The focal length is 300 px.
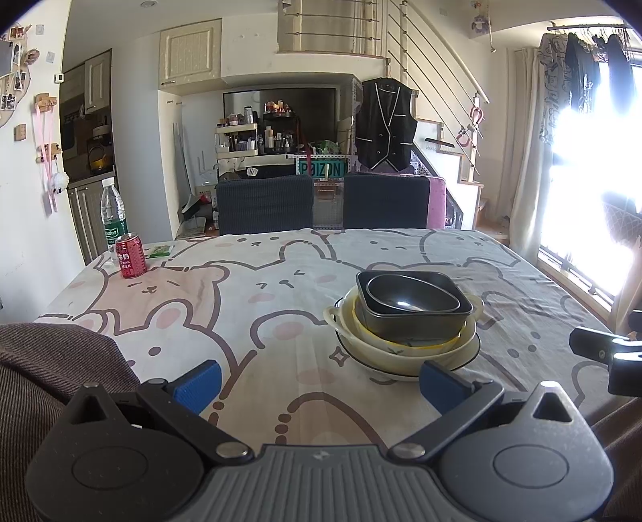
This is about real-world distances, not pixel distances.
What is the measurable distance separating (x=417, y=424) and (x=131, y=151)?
248.1 centimetres

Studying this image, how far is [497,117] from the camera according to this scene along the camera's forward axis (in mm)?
2331

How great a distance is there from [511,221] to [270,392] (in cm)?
307.0

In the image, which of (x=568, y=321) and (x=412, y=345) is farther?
(x=568, y=321)

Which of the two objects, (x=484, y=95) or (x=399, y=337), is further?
(x=484, y=95)

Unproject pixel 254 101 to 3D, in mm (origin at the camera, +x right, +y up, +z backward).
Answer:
(-543, 1608, -2100)

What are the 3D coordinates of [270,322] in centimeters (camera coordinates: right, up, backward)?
(-7.6, -4.5, -46.1)

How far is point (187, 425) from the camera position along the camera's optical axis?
6.7cm

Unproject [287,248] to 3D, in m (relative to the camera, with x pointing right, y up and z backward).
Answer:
(-0.078, 0.108, -0.717)

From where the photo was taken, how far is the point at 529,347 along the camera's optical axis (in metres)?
0.389

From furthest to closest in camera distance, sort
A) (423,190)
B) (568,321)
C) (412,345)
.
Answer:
(423,190)
(568,321)
(412,345)

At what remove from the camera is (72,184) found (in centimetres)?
180.0

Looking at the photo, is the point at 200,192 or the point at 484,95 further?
the point at 200,192

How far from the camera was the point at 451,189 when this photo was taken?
2.254 m

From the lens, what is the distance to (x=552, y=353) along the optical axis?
0.371m

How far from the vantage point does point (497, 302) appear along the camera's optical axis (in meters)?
0.504

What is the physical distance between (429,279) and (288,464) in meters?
0.375

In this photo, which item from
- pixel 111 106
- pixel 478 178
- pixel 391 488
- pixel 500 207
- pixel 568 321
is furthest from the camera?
pixel 500 207

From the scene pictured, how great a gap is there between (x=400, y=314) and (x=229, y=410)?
0.219m

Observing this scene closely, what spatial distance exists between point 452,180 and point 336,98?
121.3cm

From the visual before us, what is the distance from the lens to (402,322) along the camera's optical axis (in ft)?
1.058

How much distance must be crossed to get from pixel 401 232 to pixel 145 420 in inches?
32.70

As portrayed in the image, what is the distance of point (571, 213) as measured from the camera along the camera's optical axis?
6.704ft
